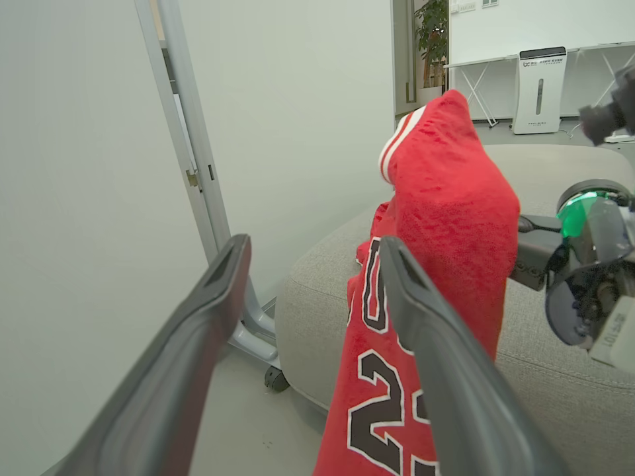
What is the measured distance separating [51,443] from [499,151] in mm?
1264

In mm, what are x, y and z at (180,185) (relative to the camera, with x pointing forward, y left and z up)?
(637, 272, 105)

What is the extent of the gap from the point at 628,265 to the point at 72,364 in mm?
694

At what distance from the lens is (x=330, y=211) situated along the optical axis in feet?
3.471

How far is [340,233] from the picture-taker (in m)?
0.624

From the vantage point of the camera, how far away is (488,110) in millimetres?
3362

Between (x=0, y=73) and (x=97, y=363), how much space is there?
1.557 ft

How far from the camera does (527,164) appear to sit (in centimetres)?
82.9

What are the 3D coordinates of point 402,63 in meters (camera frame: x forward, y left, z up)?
(4.263, -1.130, 2.313)

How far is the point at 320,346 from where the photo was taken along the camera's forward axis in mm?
486

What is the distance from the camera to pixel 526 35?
8.820 feet

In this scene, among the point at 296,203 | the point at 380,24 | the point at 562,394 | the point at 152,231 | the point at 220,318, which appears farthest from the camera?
the point at 380,24

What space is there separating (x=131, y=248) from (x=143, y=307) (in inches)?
4.75

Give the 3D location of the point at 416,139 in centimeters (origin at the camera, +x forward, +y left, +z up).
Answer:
(16.0, -4.8, 4.8)

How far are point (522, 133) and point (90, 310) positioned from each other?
3165 mm

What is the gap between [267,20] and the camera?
727 mm

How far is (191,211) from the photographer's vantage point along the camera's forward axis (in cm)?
66.3

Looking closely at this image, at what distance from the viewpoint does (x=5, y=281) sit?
1.427 ft

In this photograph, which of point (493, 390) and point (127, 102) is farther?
point (127, 102)

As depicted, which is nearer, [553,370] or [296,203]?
[553,370]

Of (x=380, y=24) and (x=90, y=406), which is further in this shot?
(x=380, y=24)

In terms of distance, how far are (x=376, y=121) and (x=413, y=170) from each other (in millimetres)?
1134

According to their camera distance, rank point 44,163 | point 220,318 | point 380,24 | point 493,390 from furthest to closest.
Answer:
point 380,24
point 44,163
point 220,318
point 493,390
